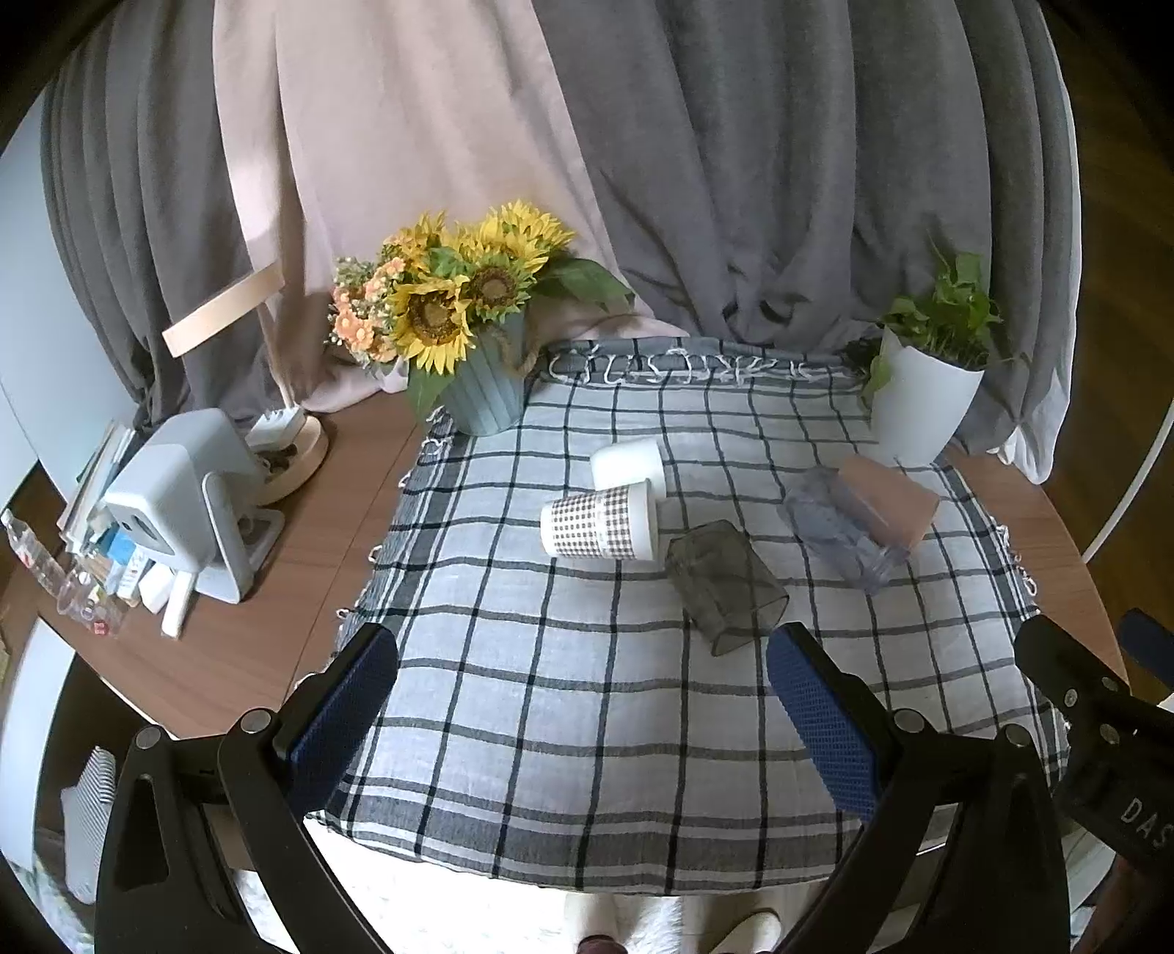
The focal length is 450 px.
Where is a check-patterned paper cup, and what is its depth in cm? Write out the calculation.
Location: (605, 525)
Opposite edges: (541, 520), (656, 520)
Apparent size = 656 - 541 = 115 px
Physical size ≈ 9.7 cm
Distance = focal length × physical size / apparent size = 450 × 9.7 / 115 = 38.0 cm
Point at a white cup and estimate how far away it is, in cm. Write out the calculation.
Location: (629, 461)
Opposite edges: (592, 477), (663, 468)
Apparent size = √((663 - 592)² + (477 - 468)²) = 72 px
Physical size ≈ 6.6 cm
Distance = focal length × physical size / apparent size = 450 × 6.6 / 72 = 41.2 cm
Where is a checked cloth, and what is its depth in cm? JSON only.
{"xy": [560, 733], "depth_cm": 29.7}
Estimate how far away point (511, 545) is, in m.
0.42
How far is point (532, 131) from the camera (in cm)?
39.2
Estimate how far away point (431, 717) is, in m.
0.31
